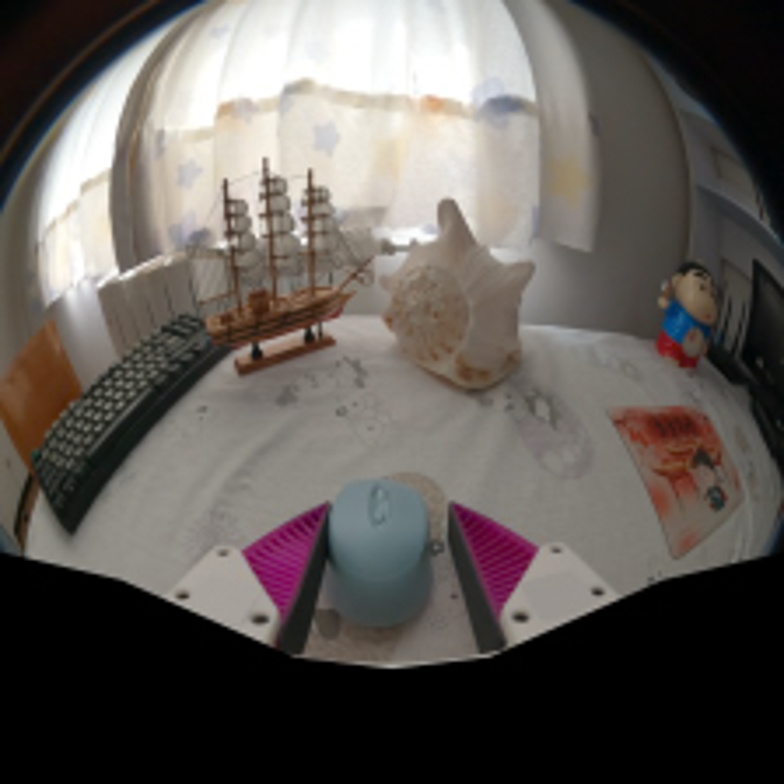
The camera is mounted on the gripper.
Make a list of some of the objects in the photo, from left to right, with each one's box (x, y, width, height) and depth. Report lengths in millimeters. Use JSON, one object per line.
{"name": "wooden model sailing ship", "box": [206, 161, 172, 213], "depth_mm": 327}
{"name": "brown wooden board", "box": [234, 332, 102, 42], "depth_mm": 350}
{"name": "white conch shell", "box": [382, 200, 154, 188], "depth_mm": 305}

